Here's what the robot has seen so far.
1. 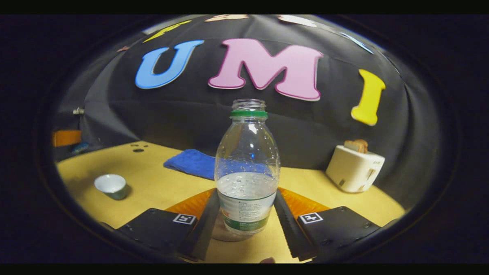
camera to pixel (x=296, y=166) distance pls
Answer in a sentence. It's roughly 22.1 inches from the lens.
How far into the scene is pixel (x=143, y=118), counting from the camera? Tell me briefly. Approximately 20.4 inches.
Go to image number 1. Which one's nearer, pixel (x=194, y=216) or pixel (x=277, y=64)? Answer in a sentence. Pixel (x=194, y=216) is nearer the lens.
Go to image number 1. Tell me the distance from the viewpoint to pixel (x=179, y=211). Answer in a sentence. Its depth is about 3.2 inches.
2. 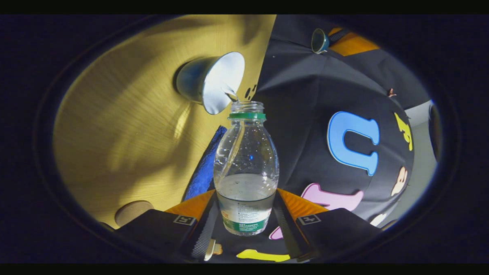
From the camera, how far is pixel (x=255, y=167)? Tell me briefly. 4.1 inches or so.
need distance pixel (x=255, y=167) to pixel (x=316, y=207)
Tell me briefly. Close to 2.7 inches.
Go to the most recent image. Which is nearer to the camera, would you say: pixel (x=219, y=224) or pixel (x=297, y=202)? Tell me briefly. Closer: pixel (x=297, y=202)
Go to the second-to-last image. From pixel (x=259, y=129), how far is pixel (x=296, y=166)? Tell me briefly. Looks like 20.5 inches.
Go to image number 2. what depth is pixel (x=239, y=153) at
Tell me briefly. Close to 4.2 inches.
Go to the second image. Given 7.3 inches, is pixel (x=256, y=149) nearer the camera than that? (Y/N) Y
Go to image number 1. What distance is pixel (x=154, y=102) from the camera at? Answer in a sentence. It's roughly 20.7 inches from the lens.
